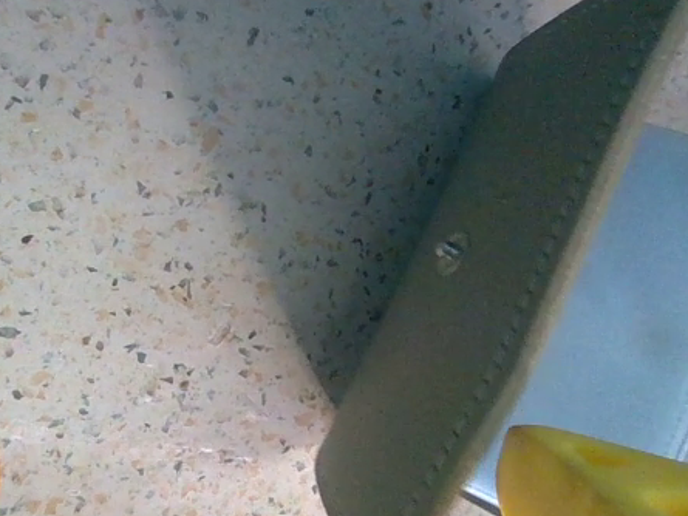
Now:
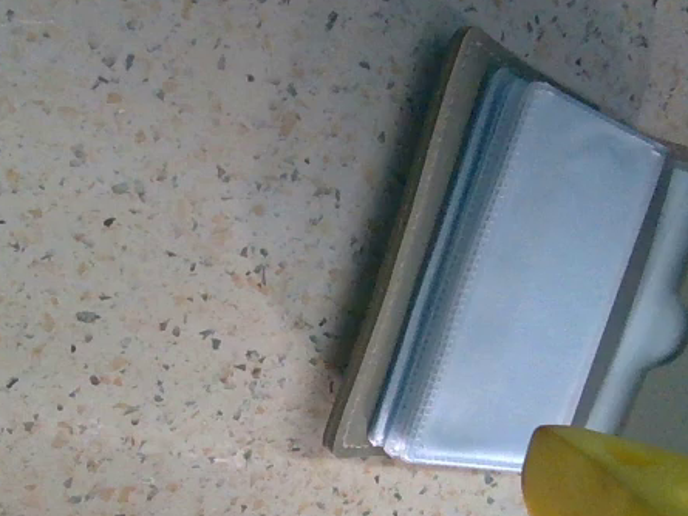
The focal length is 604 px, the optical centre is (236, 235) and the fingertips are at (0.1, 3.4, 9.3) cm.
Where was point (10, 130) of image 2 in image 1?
out of view
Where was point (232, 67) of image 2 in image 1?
[150, 84]
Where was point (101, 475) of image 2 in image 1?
[26, 487]
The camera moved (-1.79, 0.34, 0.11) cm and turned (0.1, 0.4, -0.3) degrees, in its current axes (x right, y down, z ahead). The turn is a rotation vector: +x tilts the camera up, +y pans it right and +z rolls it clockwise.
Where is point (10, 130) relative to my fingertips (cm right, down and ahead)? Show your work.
Match in image 1: out of view, so can't triangulate
Depth ≈ 11.2 cm
Right of the camera = (x − centre x) × depth / focal length = (10 − 236) × 11.2 / 604 = -4.2 cm
Down from the camera = (y − centre y) × depth / focal length = (130 − 235) × 11.2 / 604 = -1.9 cm
From the fingertips = (right, down, depth) − fingertips = (-4.2, -1.9, 11.2) − (0.1, 3.4, 9.3) = (-4.3, -5.3, 1.9) cm
Between the fingers? no
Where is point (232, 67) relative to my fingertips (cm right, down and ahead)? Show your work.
Match in image 1: (150, 84)
Lens distortion: small
Corrected for the turn = (150, 84) rotated by (-0.1, -0.4, 0.3) degrees = (147, 85)
Parallax in x = 147 − 232 = -85 px
Pixels from centre = 147 − 236 = -89 px
Depth = (focal length × move right − pixels from centre × move ahead) / parallax = (604 × (-1.79) − (-89) × 0.11) / (-85) = (-1081.16 − (-9.79)) / (-85) = -1071.37 / (-85) = 12.6 cm
Right of the camera = (x − centre x) × depth / focal length = (232 − 236) × 12.6 / 604 = -0.1 cm
Down from the camera = (y − centre y) × depth / focal length = (67 − 235) × 12.6 / 604 = -3.5 cm
From the fingertips = (right, down, depth) − fingertips = (-0.1, -3.5, 12.6) − (0.1, 3.4, 9.3) = (-0.2, -6.9, 3.3) cm
Between the fingers? no
